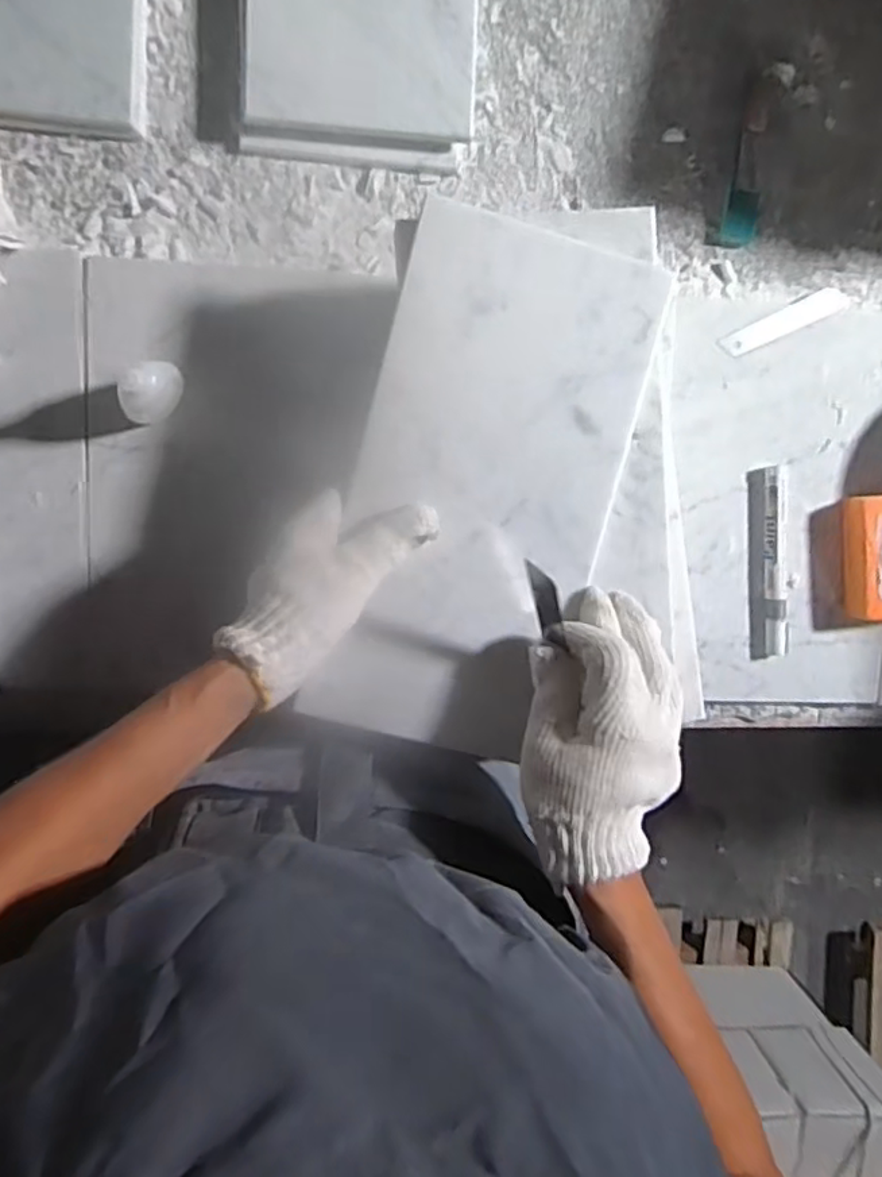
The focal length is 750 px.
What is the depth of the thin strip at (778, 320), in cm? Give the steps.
Opposite edges: (723, 350), (845, 294)
True size ≈ 10.1 cm
Apparent size = √((845 − 723)² + (350 − 294)²) = 134 px
Depth = focal length × true size / apparent size = 750 × 10.1 / 134 = 56.5 cm
